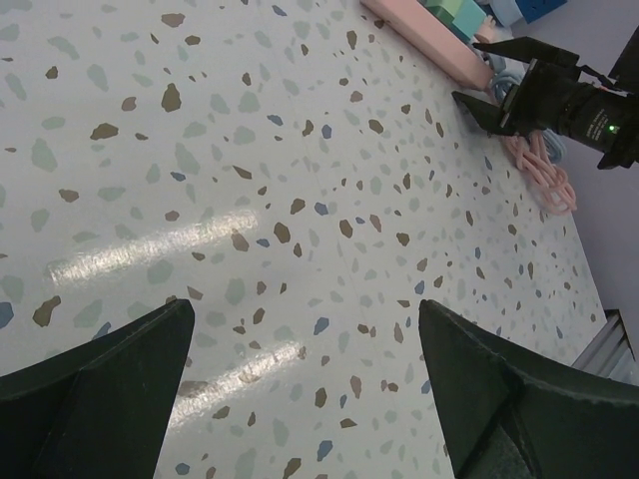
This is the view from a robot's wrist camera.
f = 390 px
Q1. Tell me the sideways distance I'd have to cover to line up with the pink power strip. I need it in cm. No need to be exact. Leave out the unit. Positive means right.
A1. +11

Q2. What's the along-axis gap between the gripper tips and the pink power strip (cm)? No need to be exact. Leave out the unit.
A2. 40

